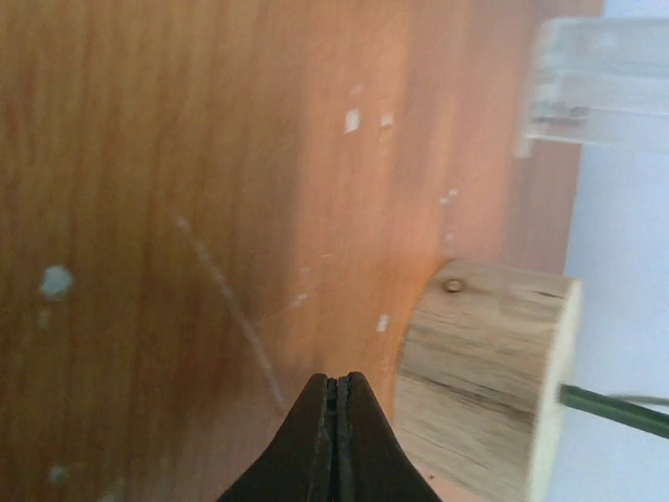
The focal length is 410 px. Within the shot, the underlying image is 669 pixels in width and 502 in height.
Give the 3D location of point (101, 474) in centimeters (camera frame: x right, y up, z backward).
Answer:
(-4.0, -3.9, -7.0)

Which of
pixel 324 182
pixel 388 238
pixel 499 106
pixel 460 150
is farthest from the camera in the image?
pixel 499 106

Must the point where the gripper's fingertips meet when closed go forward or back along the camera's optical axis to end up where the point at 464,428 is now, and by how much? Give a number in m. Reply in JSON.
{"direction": "forward", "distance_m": 0.044}

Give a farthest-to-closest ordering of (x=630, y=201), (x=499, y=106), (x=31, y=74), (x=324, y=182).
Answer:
(x=630, y=201) → (x=499, y=106) → (x=324, y=182) → (x=31, y=74)

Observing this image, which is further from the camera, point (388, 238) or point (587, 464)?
point (587, 464)

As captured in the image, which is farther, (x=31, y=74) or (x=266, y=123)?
(x=266, y=123)

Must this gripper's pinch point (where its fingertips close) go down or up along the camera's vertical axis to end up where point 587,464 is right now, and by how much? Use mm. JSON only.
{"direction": "down", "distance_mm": 223}

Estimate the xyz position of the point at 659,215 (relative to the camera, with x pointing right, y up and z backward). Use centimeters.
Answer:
(35.4, 3.6, -44.0)

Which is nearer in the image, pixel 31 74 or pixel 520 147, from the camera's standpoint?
pixel 31 74

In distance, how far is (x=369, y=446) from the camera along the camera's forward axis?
0.061m

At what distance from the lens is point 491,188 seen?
0.718 feet

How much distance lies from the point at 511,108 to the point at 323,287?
0.180m

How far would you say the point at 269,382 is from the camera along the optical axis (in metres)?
0.101

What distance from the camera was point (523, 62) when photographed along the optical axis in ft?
0.772

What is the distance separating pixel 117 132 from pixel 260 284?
0.043 metres

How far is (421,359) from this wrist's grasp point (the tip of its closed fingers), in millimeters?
63

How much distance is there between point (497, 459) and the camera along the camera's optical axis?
0.439 ft

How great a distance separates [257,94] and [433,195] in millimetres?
94

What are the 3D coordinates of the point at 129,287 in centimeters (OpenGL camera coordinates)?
(-3.5, -0.6, -6.9)

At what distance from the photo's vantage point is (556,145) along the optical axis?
34.3cm

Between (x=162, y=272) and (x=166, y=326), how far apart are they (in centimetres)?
1.0

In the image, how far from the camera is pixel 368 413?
71 millimetres

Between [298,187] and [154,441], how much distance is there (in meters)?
0.062

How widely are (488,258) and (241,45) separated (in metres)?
0.191

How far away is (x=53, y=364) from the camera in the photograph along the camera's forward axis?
0.202 ft

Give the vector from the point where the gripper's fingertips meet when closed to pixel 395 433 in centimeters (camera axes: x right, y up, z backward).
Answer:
(2.3, -3.9, -6.3)

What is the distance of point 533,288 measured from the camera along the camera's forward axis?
151 mm
